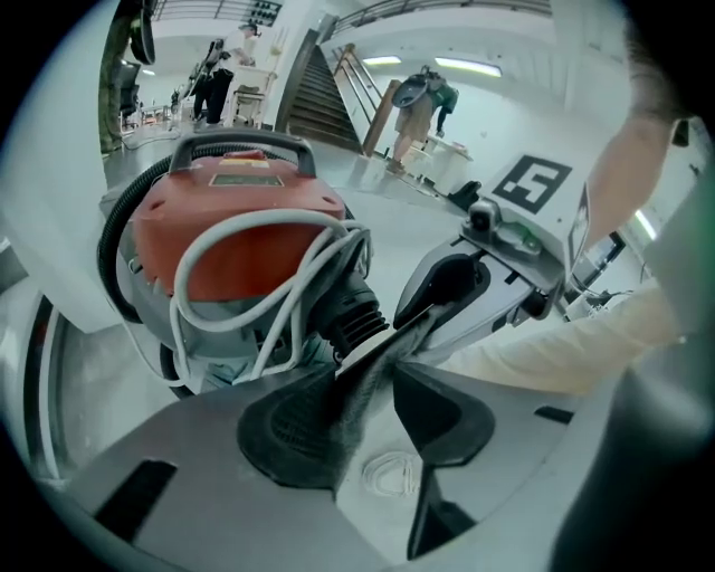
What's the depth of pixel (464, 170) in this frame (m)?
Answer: Roughly 2.04 metres.
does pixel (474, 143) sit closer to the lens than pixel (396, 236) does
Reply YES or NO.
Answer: NO.
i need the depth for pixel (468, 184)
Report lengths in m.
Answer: Roughly 2.07 metres.
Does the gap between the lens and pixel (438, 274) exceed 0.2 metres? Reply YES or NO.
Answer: NO.
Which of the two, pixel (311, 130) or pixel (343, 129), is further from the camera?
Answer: Pixel (343, 129).
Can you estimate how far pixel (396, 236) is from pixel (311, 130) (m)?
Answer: Roughly 2.30 metres.
